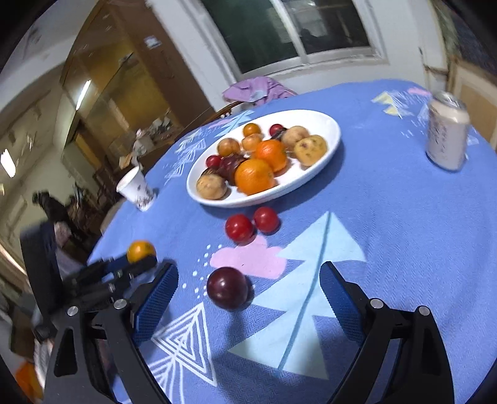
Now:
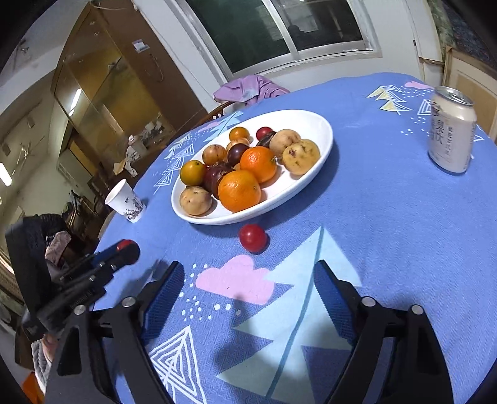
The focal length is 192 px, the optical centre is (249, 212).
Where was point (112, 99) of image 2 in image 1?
[120, 94]
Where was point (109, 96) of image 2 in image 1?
[117, 90]
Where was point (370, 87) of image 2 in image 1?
[375, 92]
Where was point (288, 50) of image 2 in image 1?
[296, 54]
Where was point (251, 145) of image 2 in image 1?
[264, 139]
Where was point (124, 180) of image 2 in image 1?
[137, 169]
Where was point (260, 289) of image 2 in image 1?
[273, 265]
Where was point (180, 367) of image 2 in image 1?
[191, 344]
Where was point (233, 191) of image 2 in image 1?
[250, 176]
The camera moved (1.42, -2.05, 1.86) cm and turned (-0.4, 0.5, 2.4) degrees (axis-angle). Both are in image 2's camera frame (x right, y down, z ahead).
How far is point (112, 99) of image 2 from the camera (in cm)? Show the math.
In image 1: (120, 94)
Lens distortion: too large to triangulate
Depth ≈ 98.3 cm
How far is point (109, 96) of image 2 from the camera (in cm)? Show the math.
In image 1: (117, 90)
Lens distortion: too large to triangulate
Depth ≈ 95.3 cm
